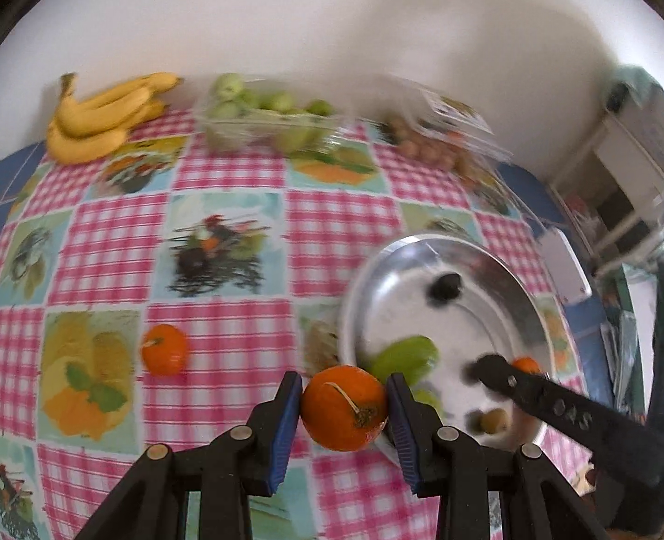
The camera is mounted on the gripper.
point (320, 114) camera distance:
34 cm
lens-to-point (128, 323) distance:
18 cm
viewer distance to point (401, 275):
26 cm
real distance point (468, 333) to point (320, 114):
32 cm
estimated 3D distance, point (321, 316) to point (297, 397):
13 cm
